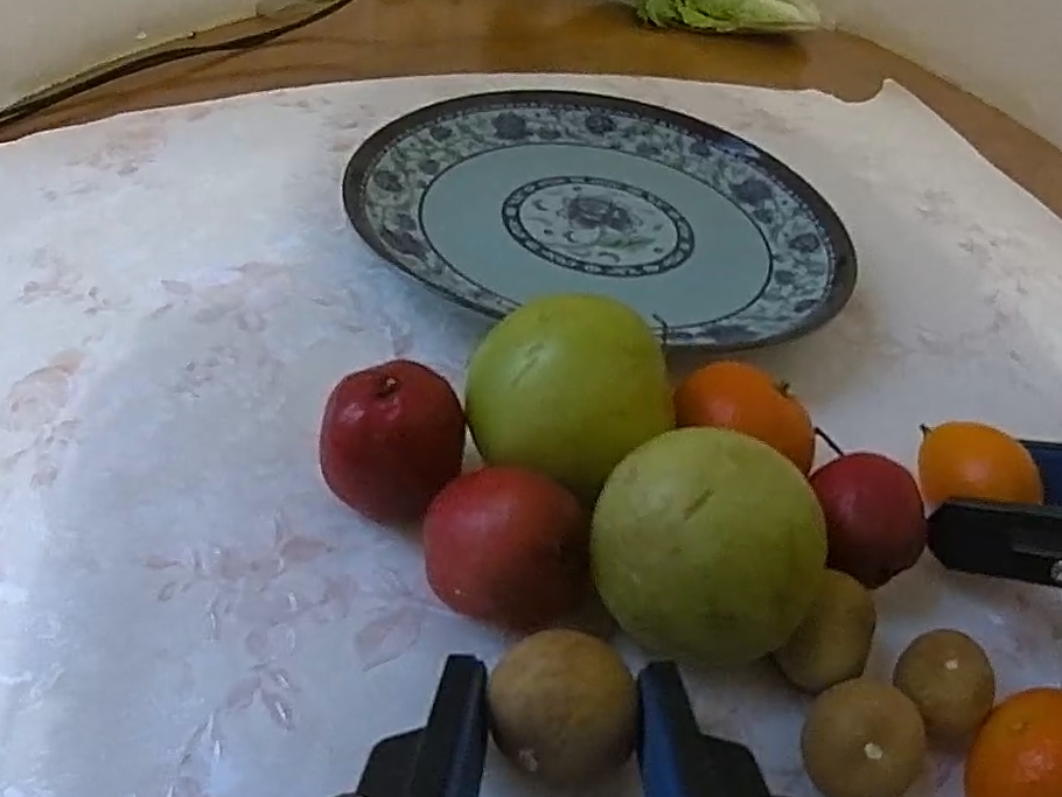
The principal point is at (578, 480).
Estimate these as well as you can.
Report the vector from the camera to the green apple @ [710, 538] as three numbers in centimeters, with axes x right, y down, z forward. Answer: (2.6, 0.5, 11.9)
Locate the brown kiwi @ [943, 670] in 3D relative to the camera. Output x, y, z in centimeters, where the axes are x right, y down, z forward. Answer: (8.1, 3.4, 13.2)
